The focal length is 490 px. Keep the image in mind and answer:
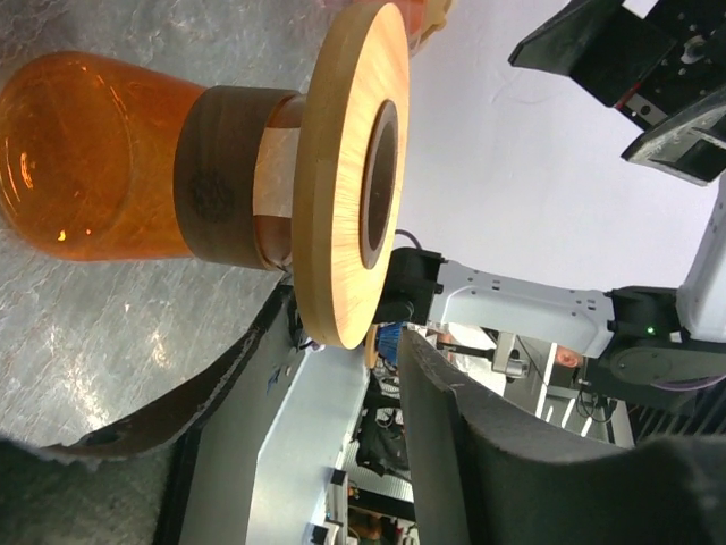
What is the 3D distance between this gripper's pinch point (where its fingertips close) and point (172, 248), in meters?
0.083

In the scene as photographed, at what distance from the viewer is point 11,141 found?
174mm

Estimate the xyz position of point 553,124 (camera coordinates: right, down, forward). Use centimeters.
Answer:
(28.5, -22.3, 75.1)

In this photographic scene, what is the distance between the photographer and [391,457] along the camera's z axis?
13.244 feet

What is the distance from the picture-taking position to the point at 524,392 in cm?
117.8

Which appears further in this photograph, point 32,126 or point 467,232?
point 467,232

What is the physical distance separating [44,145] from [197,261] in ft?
0.537

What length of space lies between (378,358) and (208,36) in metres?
0.814

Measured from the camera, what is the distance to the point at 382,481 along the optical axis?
4217 millimetres

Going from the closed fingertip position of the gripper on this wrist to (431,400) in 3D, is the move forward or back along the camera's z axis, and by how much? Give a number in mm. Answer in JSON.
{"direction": "back", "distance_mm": 59}

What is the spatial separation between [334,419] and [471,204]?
44.2cm

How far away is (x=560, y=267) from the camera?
2.899 feet

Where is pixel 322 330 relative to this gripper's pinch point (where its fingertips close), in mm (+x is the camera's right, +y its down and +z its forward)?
(-3, 0, 7)

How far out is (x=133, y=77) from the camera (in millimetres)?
184

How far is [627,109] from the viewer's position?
0.334 meters

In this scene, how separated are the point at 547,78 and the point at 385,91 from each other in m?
0.645

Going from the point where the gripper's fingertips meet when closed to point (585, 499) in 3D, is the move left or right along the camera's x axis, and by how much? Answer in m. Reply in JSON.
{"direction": "right", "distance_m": 0.028}

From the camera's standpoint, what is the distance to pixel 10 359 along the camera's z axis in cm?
19.6

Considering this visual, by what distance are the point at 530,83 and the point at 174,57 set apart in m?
0.591

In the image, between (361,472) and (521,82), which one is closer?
(521,82)

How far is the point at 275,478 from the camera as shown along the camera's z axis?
22.67 inches

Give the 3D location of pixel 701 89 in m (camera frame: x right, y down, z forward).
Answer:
(0.208, -0.113, 0.310)

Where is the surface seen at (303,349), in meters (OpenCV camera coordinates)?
(-0.074, 0.094, 0.597)

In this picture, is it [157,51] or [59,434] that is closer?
[59,434]

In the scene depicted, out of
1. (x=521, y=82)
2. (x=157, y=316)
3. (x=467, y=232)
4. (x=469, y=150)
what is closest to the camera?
(x=157, y=316)

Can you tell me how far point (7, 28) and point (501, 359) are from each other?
1145 millimetres

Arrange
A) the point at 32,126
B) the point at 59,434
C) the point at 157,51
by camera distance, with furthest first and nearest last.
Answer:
the point at 157,51
the point at 59,434
the point at 32,126
